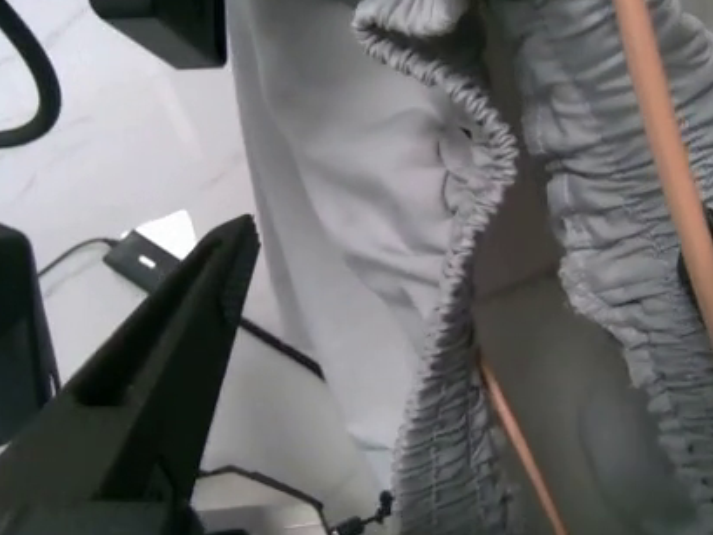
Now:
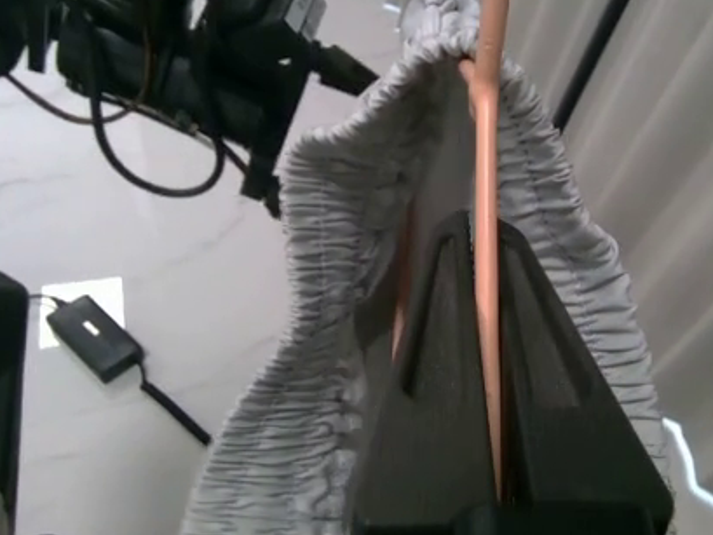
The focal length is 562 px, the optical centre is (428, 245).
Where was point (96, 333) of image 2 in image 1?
[153, 266]
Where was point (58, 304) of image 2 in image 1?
[110, 244]
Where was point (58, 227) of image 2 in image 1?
[91, 171]
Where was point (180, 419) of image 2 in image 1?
[252, 330]
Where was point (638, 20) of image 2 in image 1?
out of view
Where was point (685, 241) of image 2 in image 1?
out of view
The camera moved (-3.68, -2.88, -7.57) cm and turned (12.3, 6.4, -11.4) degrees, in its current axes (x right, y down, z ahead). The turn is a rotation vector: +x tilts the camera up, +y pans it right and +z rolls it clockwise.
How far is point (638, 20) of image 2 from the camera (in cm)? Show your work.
Match in image 1: out of view, so can't triangulate
Depth by eye ≈ 131.0 cm
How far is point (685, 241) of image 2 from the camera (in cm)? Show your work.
Match in image 1: out of view, so can't triangulate
Depth by eye ≈ 128.1 cm
